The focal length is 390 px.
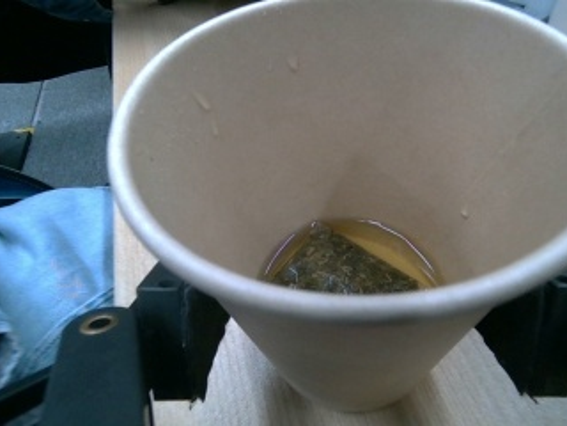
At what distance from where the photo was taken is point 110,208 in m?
0.27

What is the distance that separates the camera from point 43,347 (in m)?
0.18

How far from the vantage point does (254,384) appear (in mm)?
118

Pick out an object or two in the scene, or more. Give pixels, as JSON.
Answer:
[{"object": "soaked tea bag", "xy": [339, 263]}, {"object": "paper cup", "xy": [371, 205]}]

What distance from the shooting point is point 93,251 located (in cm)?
23.2

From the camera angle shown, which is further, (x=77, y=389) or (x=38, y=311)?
(x=38, y=311)

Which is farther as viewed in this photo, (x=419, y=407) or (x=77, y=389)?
(x=419, y=407)

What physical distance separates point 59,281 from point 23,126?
1520 mm

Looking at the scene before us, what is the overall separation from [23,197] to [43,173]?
110.6 cm

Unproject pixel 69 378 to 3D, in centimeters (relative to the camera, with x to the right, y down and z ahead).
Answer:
(-3.0, 2.3, 5.6)

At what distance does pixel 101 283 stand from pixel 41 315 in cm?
3.0

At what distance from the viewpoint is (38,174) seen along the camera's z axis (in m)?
1.26

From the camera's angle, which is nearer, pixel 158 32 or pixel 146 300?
pixel 146 300

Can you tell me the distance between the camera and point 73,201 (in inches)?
10.60

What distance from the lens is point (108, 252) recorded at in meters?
0.23

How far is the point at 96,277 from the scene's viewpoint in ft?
0.70

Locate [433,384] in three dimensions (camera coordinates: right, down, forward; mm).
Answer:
(44, 50, 110)
